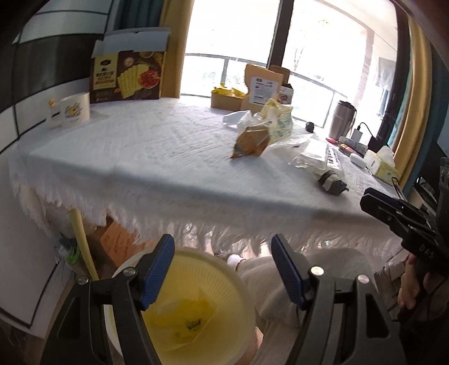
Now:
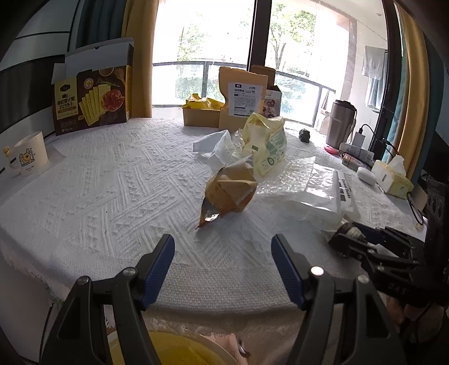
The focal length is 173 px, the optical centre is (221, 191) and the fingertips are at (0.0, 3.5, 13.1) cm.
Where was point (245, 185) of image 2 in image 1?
[264, 132]
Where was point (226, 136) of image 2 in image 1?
[248, 114]
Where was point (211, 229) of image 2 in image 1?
[240, 160]
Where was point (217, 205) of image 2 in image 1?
[244, 148]
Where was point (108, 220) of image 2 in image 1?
[164, 149]
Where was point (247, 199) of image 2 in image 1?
[263, 144]
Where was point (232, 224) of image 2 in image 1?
[253, 160]
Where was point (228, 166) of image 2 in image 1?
[252, 126]
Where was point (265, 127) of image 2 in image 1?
[278, 108]
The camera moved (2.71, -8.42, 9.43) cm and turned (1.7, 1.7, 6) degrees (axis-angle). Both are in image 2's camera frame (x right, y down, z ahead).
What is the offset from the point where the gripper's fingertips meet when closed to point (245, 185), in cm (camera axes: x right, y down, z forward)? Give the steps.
Same point in image 1: (264, 132)
Lens distortion: too large to triangulate
Estimated depth ~ 17.1 cm
Right of the camera = (x - centre x) * depth / focal length = (245 - 221) * 17.1 / 173 = 2.4 cm
Down from the camera = (y - centre y) * depth / focal length = (185 - 191) * 17.1 / 173 = -0.6 cm
Offset = (right, down, depth) - fingertips = (2.4, -0.6, 17.1) - (0.0, 3.5, 13.1) = (2.4, -4.1, 4.0) cm
Between the fingers? no
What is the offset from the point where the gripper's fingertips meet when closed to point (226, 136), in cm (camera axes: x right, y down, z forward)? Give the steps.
Same point in image 1: (248, 114)
Lens distortion: too large to triangulate
Estimated depth ~ 30.4 cm
Right of the camera ~ 0.8 cm
Down from the camera ~ -10.0 cm
Offset = (right, down, depth) - fingertips = (0.8, -10.0, 30.4) - (0.0, 3.5, 13.1) = (0.8, -13.5, 17.3) cm
Between the fingers? no
